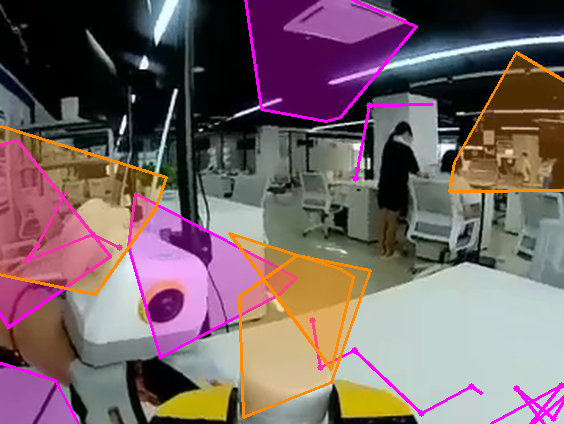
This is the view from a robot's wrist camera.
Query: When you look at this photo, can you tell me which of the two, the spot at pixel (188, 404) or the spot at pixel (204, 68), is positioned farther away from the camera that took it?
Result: spot at pixel (204, 68)
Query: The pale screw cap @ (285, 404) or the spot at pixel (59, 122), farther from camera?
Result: spot at pixel (59, 122)
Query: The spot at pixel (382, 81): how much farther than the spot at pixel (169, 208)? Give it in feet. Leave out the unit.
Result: 10.2
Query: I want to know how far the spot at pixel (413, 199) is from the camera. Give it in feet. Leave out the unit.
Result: 9.5
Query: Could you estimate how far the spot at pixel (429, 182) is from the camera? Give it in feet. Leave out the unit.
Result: 8.8
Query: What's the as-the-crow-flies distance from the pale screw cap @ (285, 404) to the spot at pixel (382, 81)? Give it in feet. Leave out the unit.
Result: 20.0
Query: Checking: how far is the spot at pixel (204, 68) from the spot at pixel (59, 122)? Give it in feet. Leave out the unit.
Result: 7.9
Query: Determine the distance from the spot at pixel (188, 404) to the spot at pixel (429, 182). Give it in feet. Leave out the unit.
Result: 9.6
